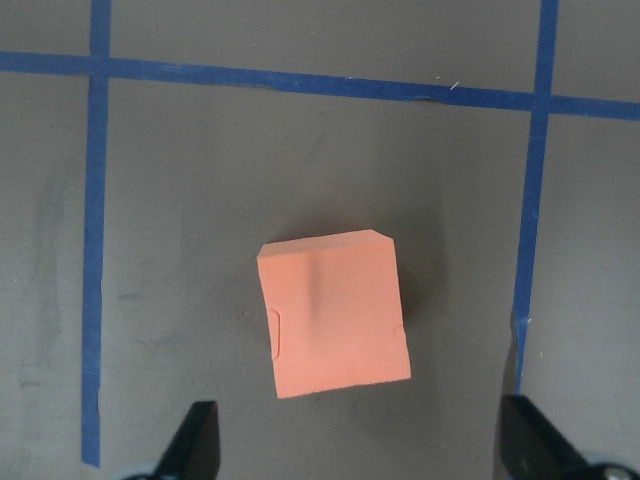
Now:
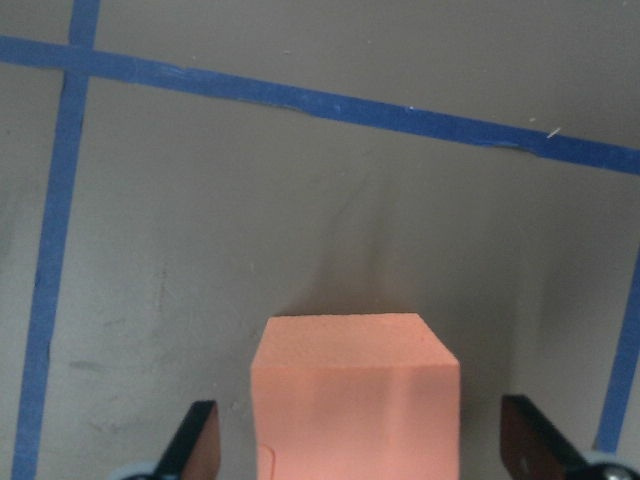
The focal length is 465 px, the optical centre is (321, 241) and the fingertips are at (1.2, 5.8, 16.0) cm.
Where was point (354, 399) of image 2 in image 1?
[328, 271]
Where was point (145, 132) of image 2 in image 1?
[155, 115]
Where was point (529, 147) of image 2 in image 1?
[438, 98]
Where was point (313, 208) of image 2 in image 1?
[286, 159]
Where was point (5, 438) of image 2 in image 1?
[73, 360]
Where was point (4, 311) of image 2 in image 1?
[63, 262]
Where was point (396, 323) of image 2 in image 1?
[355, 234]
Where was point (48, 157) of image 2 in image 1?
[84, 142]
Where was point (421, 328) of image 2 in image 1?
[372, 233]
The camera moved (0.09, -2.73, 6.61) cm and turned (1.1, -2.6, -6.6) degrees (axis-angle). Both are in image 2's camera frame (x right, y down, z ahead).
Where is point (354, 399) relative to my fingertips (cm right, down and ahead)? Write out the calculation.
In image 1: (328, 271)
Lens distortion: small
Without the rotation = (328, 271) rotated by (-1.1, 2.6, 6.6) degrees = (345, 282)
Parallax in y = 282 - 399 = -117 px
Pixels from centre = 282 - 241 = 41 px
Depth = (focal length * move down - pixels from centre * move ahead) / parallax = (465 * (-2.73) - 41 * 6.61) / (-117) = (-1269.45 - 271.01) / (-117) = -1540.46 / (-117) = 13.2 cm
Right of the camera = (x - centre x) * depth / focal length = (354 - 321) * 13.2 / 465 = 0.9 cm
Down from the camera = (y - centre y) * depth / focal length = (399 - 241) * 13.2 / 465 = 4.5 cm
From the fingertips = (right, down, depth) - fingertips = (0.9, 4.5, 13.2) - (1.2, 5.8, 16.0) = (-0.3, -1.3, -2.8) cm
Between the fingers? maybe
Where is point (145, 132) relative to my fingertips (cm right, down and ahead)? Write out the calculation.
In image 1: (155, 115)
Lens distortion: small
Without the rotation = (155, 115) rotated by (-1.1, 2.6, 6.6) degrees = (194, 110)
Parallax in x = 194 - 145 = 49 px
Pixels from centre = 194 - 321 = -127 px
Depth = (focal length * move right - pixels from centre * move ahead) / parallax = (465 * 0.09 - (-127) * 6.61) / 49 = (41.85 - (-839.47)) / 49 = 881.32 / 49 = 18.0 cm
Right of the camera = (x - centre x) * depth / focal length = (145 - 321) * 18.0 / 465 = -6.8 cm
Down from the camera = (y - centre y) * depth / focal length = (132 - 241) * 18.0 / 465 = -4.2 cm
From the fingertips = (right, down, depth) - fingertips = (-6.8, -4.2, 18.0) - (1.2, 5.8, 16.0) = (-8.0, -10.0, 2.0) cm
Between the fingers? no
